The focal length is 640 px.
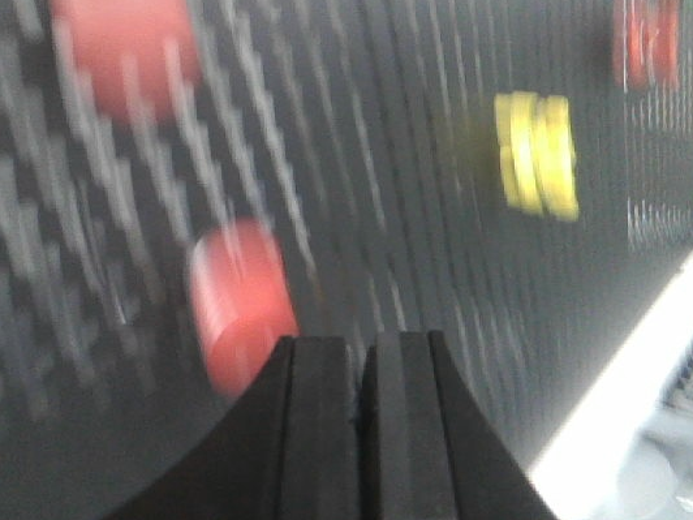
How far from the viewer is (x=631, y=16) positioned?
0.480 m

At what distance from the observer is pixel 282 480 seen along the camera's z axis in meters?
0.078

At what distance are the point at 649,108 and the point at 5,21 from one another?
1.684ft

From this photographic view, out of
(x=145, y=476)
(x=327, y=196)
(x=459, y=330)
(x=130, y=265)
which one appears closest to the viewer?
(x=130, y=265)

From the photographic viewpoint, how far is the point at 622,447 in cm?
54.6

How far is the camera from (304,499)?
0.249 ft

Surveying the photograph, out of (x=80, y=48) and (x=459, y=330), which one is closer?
(x=80, y=48)

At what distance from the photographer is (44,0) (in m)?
0.195

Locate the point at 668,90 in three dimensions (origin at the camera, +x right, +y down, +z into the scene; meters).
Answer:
(0.294, -0.154, 0.573)

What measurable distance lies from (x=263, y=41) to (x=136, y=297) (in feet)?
0.357

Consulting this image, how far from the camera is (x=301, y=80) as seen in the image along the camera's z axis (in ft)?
0.869

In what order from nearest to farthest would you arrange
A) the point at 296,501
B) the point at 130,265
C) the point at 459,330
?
the point at 296,501
the point at 130,265
the point at 459,330

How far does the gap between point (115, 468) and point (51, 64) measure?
14.5cm

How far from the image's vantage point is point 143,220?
230 millimetres

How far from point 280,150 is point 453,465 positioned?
0.202 m

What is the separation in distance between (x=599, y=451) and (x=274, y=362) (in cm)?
50.6

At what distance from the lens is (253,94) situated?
24.9 cm

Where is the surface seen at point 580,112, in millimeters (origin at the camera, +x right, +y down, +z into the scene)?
(168, -106, 455)

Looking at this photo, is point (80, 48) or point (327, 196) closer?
point (80, 48)

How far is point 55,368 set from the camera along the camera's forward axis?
220 mm

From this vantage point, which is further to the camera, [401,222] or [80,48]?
[401,222]

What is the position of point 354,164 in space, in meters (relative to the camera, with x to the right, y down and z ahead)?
(0.004, -0.045, 0.299)

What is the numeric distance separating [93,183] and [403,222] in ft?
0.543
